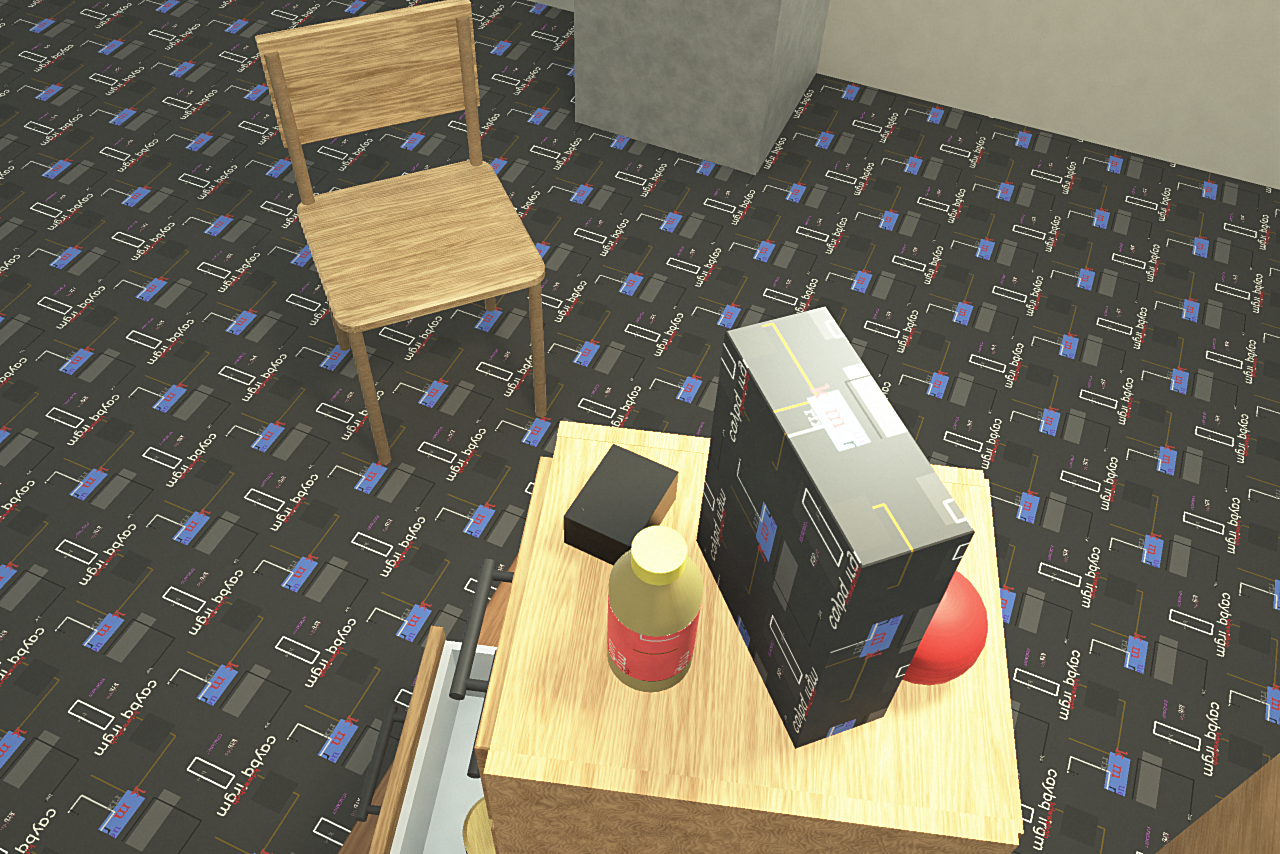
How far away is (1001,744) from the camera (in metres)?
0.655

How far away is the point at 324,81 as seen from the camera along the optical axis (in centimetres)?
217.6

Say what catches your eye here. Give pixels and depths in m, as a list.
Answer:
- bottle [653,611]: 0.601 m

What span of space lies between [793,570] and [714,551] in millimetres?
133

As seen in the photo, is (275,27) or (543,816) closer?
(543,816)

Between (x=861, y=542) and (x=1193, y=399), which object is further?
(x=1193, y=399)

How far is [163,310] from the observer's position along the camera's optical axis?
2.781 m

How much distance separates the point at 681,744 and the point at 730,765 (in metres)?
0.031

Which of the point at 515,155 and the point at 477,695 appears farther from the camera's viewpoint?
the point at 515,155

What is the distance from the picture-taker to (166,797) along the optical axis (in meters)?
2.007

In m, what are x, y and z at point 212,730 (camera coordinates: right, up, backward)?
(-0.817, -0.580, -2.090)

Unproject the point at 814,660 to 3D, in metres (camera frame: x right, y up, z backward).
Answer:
(0.092, -0.124, -0.579)

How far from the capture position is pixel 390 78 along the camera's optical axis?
2230 millimetres

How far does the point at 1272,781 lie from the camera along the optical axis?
1187mm

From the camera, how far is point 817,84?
11.537 feet

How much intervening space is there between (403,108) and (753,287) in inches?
41.47

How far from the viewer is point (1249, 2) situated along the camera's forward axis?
9.586ft

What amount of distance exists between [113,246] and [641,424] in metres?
1.523
